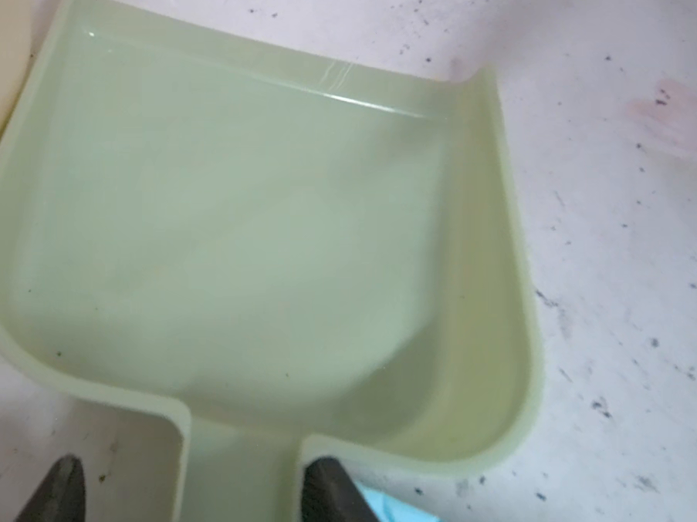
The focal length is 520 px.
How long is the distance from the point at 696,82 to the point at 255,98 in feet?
0.547

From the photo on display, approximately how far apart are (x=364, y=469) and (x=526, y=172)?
0.100m

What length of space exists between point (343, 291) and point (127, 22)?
97mm

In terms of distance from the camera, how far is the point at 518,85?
0.630 ft

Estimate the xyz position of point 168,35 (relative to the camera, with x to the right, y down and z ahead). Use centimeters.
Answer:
(-5.3, -6.4, 14.4)

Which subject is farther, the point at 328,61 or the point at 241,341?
the point at 328,61

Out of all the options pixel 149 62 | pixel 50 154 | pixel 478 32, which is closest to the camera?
pixel 50 154

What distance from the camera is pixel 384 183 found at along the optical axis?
0.505 ft

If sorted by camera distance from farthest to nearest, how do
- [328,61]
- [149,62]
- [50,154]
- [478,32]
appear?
1. [478,32]
2. [328,61]
3. [149,62]
4. [50,154]

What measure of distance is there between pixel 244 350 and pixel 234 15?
0.101m

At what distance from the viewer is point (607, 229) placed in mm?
181

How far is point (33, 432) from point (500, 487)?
0.342 feet

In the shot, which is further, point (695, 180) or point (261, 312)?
point (695, 180)

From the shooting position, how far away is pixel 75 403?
0.345ft

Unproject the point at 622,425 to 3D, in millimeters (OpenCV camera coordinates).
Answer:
(63, 36, 157)

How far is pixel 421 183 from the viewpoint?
0.520 feet

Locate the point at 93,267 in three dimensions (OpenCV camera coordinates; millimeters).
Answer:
(-60, 2, 114)

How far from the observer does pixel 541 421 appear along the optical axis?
0.149 metres

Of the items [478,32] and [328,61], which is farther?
[478,32]

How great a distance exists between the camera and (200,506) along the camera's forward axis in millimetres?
88

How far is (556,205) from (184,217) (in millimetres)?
112

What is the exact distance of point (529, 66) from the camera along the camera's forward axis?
0.648 feet

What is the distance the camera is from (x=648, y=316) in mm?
174
